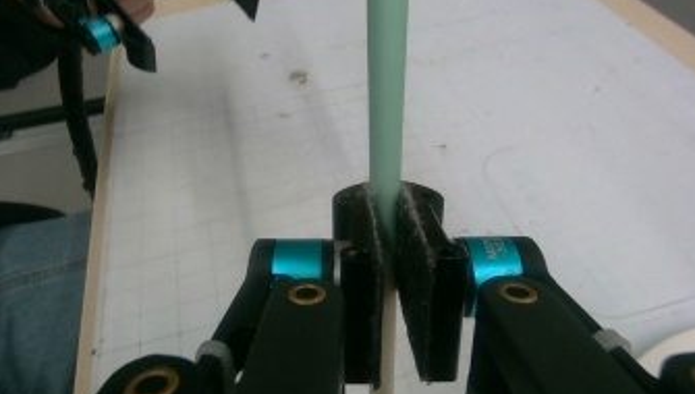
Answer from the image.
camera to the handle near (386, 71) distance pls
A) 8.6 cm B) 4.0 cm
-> A) 8.6 cm
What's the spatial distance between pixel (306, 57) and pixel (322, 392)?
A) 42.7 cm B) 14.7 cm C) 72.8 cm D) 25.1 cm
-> A) 42.7 cm
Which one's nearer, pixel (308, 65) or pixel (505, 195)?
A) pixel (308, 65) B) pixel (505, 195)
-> B) pixel (505, 195)
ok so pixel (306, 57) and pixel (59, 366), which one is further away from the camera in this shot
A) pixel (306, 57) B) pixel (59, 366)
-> A) pixel (306, 57)
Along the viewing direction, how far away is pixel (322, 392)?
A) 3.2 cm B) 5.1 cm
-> B) 5.1 cm
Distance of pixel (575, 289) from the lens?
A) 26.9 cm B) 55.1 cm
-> A) 26.9 cm
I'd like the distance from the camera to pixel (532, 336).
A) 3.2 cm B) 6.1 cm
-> B) 6.1 cm
